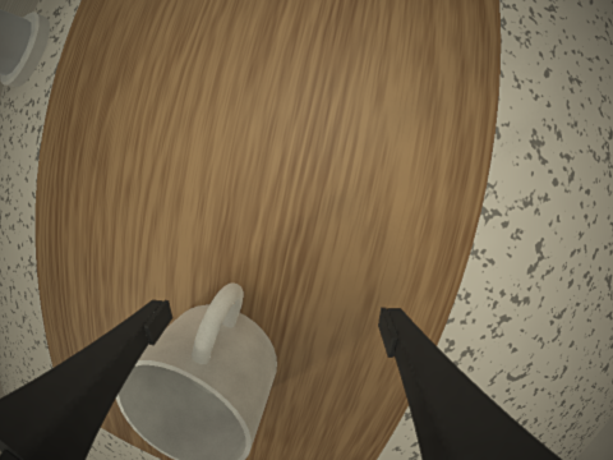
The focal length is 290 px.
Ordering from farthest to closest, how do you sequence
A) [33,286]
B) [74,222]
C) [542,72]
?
1. [33,286]
2. [74,222]
3. [542,72]

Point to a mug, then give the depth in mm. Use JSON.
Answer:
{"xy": [226, 373], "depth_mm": 137}

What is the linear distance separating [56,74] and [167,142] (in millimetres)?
171

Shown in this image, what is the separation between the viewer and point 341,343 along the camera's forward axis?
19.4 cm

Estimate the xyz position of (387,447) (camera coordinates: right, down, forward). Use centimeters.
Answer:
(7.5, 19.6, 20.8)

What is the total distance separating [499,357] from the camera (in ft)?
0.611

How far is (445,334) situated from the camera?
187 millimetres

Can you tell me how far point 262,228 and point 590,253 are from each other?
271mm

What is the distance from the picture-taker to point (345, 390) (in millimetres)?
201

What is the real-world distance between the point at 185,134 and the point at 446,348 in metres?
0.240

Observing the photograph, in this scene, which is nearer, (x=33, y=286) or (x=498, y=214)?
(x=498, y=214)

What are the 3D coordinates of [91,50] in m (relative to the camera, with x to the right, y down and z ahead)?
(-0.191, -0.161, 0.177)

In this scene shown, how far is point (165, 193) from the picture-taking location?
0.190 meters

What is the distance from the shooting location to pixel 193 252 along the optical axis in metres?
0.194

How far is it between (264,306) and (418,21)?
0.737 ft

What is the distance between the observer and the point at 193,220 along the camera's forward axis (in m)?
0.191

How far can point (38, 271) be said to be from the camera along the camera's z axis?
0.217 metres

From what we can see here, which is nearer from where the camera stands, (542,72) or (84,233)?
(542,72)
